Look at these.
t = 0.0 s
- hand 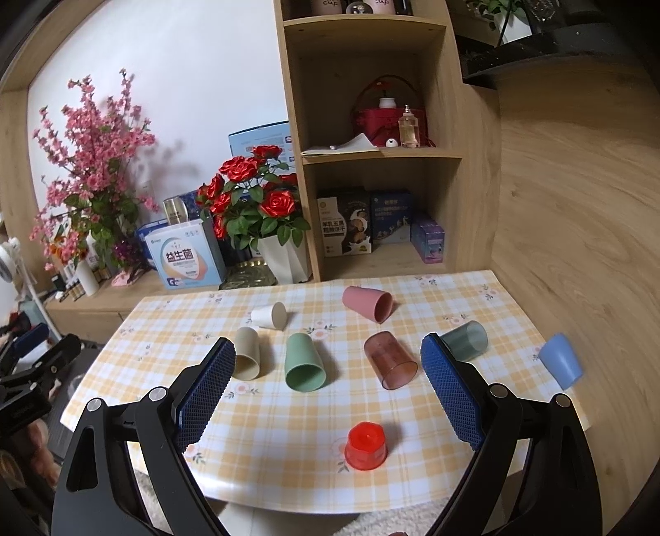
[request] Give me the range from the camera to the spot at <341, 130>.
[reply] I'd say 803 mm.
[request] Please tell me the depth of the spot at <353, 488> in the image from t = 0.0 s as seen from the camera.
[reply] It's about 264 mm away.
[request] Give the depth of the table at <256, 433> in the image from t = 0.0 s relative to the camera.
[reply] 357 mm.
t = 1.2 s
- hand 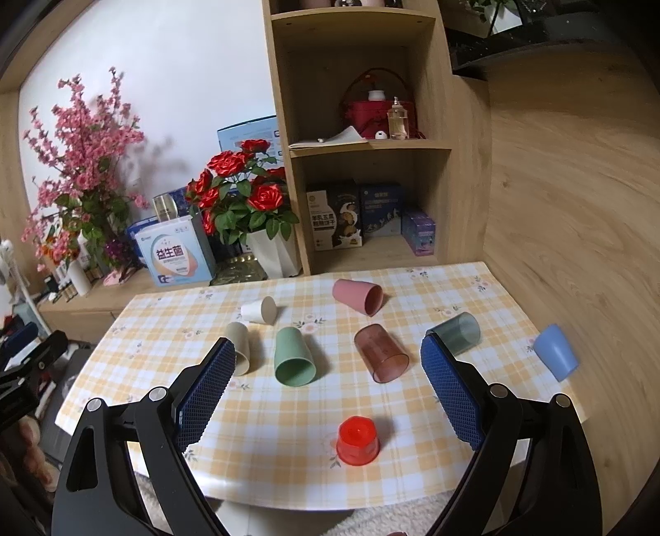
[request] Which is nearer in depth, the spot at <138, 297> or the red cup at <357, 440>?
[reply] It's the red cup at <357, 440>.
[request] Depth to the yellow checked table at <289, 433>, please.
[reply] 346 mm or so.
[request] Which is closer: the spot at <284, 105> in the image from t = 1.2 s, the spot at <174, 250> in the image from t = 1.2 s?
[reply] the spot at <284, 105> in the image from t = 1.2 s
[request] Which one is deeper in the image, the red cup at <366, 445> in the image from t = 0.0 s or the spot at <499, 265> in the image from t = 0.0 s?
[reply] The spot at <499, 265> in the image from t = 0.0 s.
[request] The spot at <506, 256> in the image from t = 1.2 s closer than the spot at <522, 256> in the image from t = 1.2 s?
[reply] no
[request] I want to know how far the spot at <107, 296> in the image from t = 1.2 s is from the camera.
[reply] Approximately 866 mm.
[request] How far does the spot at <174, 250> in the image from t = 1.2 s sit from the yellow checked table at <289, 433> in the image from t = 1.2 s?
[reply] My estimate is 722 mm.
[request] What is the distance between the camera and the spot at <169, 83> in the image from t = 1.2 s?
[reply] 686 mm or so.
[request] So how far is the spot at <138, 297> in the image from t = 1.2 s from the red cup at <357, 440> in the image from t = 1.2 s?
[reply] My estimate is 890 mm.
